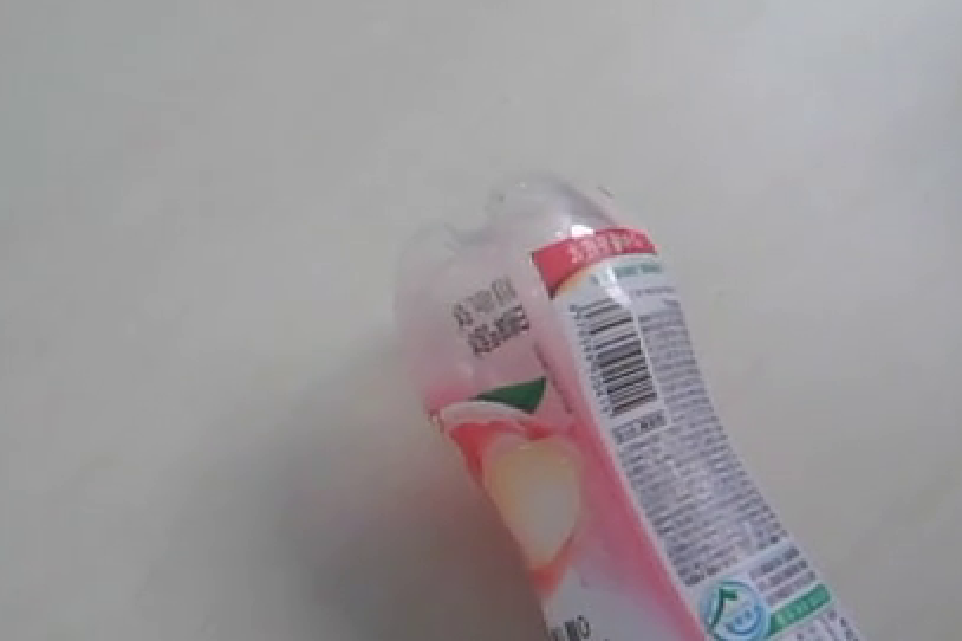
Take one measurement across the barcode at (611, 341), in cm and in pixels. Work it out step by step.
Real size ≈ 2.4 cm
Endpoints: (599, 300), (631, 409)
Apparent size = √((631 − 599)² + (409 − 300)²) = 114 px
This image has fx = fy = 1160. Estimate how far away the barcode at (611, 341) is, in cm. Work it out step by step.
Depth = focal length × real size ÷ apparent size = 1160 × 2.4 ÷ 114 = 24.4 cm
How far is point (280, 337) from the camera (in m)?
0.30
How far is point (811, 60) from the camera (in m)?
0.36
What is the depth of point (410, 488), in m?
0.29
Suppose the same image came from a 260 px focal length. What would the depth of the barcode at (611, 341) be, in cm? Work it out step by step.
Depth = focal length × real size ÷ apparent size = 260 × 2.4 ÷ 114 = 5.5 cm
